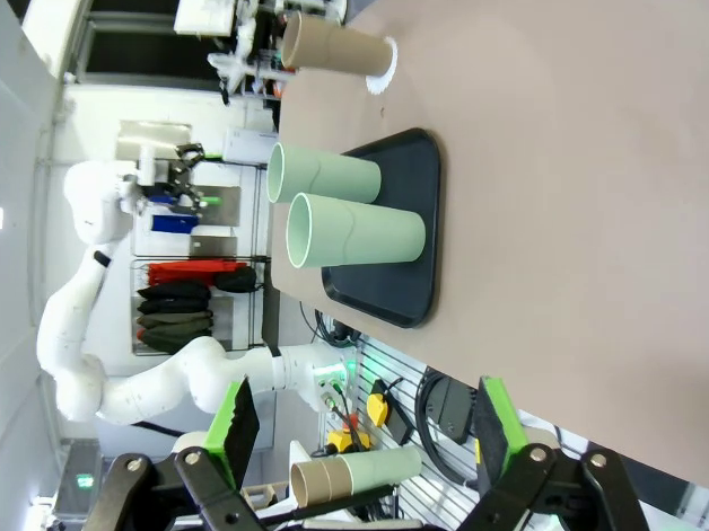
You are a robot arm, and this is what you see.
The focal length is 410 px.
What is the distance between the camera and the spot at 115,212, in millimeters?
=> 721
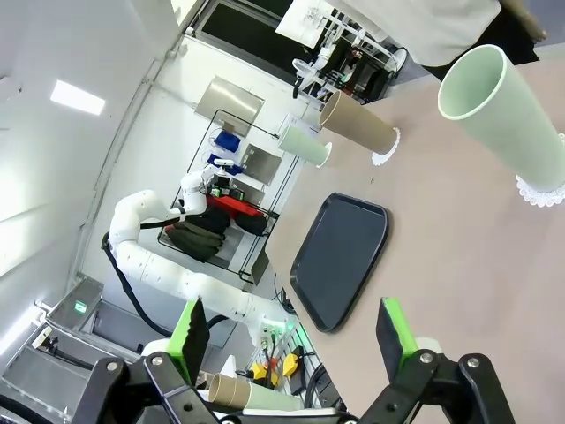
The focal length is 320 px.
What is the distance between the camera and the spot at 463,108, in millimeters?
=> 268
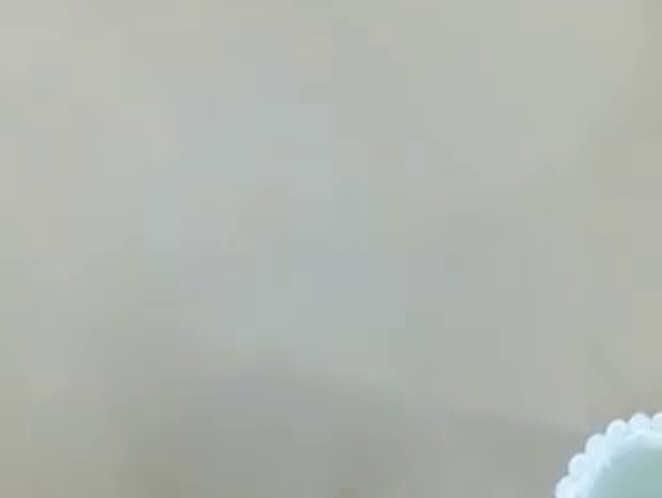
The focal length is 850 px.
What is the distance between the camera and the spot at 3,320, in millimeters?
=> 309
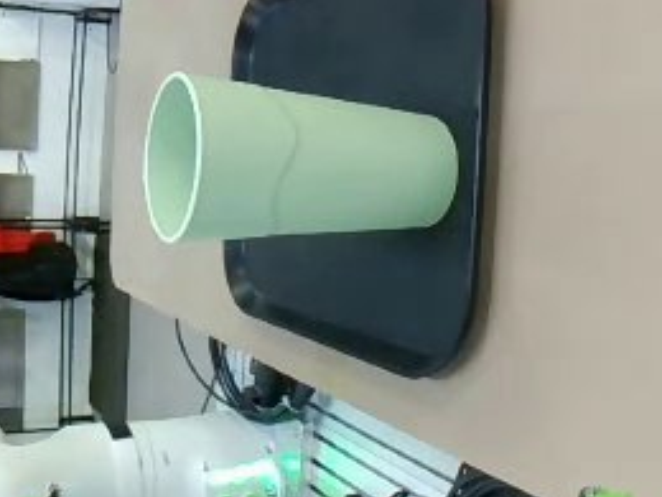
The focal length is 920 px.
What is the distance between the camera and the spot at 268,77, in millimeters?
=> 731
